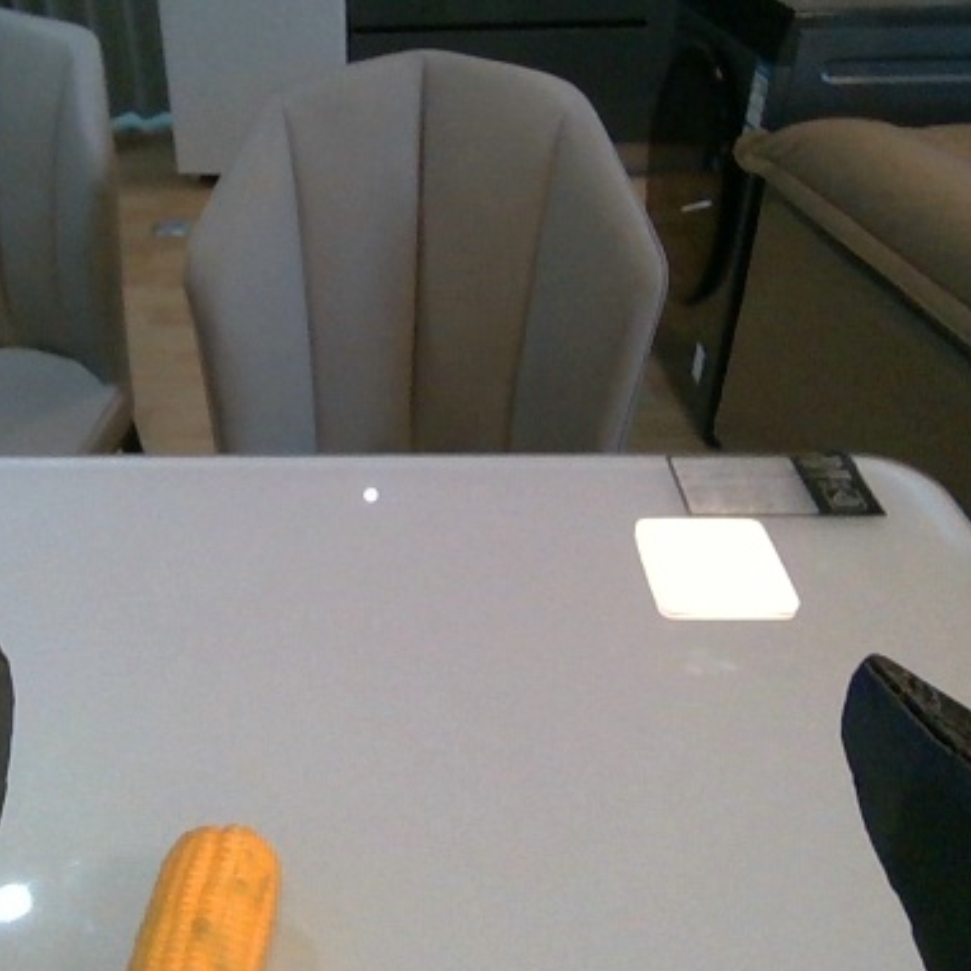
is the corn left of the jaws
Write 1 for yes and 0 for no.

1

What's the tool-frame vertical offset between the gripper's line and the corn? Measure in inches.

10.9 in down

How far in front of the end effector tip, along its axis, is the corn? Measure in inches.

6.3 in

